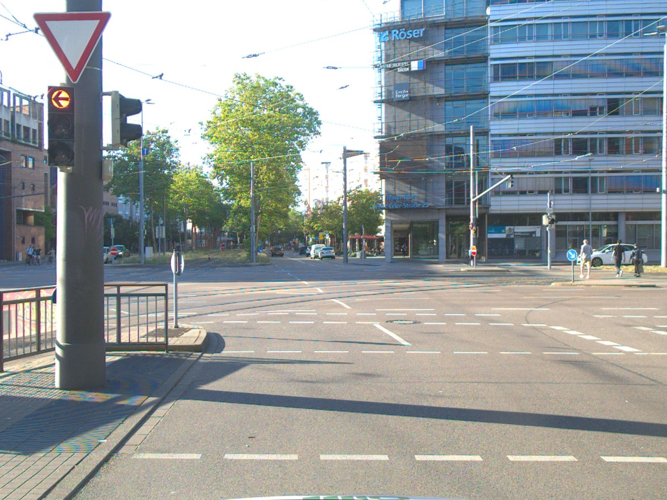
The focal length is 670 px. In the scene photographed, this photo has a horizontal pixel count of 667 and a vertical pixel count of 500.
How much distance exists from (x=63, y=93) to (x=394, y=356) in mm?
5429

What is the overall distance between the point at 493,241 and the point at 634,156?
45.5 feet

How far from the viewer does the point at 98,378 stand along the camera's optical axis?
23.8ft

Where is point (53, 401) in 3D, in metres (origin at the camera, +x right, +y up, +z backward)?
(-2.83, -1.45, -6.75)

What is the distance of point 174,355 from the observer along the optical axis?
9.58m

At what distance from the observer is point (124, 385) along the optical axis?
7.43 m

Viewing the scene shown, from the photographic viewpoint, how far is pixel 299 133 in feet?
218

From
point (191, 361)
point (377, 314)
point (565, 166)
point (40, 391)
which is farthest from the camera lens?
point (565, 166)

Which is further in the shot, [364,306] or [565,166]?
[565,166]

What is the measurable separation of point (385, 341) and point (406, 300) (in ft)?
27.2

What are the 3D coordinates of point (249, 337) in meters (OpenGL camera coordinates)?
(-1.44, -1.43, -11.51)

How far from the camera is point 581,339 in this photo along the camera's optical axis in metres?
11.8

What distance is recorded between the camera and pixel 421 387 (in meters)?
7.66

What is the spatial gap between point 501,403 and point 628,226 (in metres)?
59.9

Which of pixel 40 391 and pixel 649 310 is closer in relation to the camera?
pixel 40 391

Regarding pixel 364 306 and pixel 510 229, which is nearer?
pixel 364 306

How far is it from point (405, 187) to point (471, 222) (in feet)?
27.7

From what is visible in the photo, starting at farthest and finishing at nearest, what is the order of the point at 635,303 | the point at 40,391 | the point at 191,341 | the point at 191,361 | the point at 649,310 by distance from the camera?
1. the point at 635,303
2. the point at 649,310
3. the point at 191,341
4. the point at 191,361
5. the point at 40,391

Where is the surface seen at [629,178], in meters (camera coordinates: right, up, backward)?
(25.96, 5.98, -59.59)

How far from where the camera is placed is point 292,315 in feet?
50.9

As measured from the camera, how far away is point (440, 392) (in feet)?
24.0

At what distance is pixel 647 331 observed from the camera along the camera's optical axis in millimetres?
13018

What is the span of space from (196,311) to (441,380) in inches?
388
